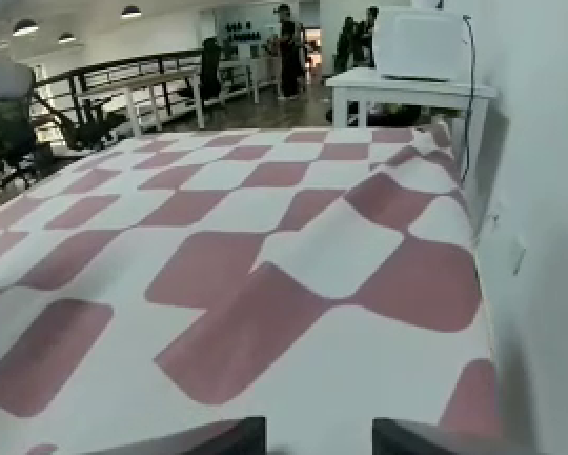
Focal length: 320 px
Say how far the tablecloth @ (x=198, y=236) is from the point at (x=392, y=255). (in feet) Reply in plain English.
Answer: Somewhere around 0.5 ft.
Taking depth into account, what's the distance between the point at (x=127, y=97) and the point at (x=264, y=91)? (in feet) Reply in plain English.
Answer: Close to 10.8 ft.
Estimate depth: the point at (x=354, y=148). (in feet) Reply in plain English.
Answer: It's about 1.4 ft away.
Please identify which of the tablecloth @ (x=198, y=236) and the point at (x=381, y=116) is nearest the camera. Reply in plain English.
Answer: The tablecloth @ (x=198, y=236) is in front.
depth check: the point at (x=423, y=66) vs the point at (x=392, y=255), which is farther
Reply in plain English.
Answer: It would be the point at (x=423, y=66).
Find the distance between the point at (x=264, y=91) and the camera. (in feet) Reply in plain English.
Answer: Roughly 18.4 ft.
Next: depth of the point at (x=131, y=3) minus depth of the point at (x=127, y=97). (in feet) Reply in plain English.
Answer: Looks like 6.7 ft.
